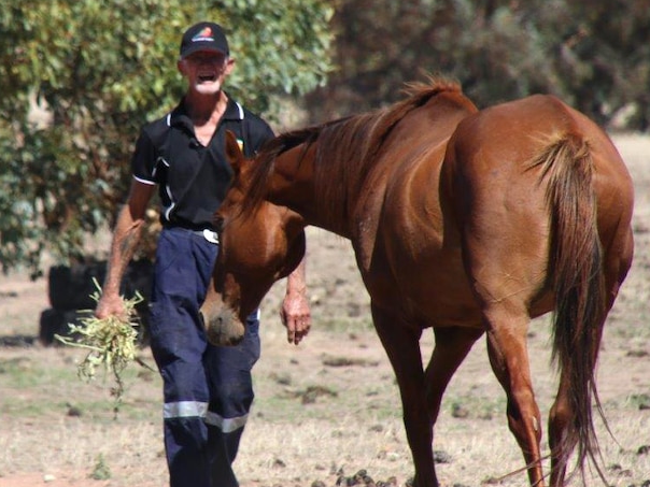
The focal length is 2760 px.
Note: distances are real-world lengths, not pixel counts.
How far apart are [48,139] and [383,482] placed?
920 cm

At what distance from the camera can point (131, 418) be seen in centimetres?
1889

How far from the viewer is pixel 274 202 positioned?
11.6m

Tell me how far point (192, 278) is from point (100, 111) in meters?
11.1

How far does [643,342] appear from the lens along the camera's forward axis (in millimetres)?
23551

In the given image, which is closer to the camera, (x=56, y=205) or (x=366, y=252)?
(x=366, y=252)

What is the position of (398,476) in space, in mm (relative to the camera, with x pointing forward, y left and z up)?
(15078, -403, -1275)

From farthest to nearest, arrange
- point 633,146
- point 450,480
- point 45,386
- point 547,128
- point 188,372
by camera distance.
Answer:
point 633,146 → point 45,386 → point 450,480 → point 188,372 → point 547,128

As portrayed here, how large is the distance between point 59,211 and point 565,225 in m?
14.5

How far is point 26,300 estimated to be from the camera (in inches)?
1181

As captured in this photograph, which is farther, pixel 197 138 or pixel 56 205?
pixel 56 205

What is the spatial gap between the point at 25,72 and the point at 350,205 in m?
11.6

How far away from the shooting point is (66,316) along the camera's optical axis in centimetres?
2377

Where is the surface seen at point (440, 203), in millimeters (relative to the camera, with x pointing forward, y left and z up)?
(10183, -426, 147)

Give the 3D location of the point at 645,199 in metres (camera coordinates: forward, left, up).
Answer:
(47.18, -5.47, 0.75)

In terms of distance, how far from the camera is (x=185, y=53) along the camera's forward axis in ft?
40.4

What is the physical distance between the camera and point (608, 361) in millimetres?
22048

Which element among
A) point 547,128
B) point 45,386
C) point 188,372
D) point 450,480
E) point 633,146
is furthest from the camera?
point 633,146

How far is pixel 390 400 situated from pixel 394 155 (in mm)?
8819

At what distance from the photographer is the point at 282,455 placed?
16.2 metres

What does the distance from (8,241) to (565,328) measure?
14.3 metres

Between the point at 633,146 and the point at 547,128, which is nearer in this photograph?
the point at 547,128

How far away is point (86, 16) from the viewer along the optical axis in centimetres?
2257
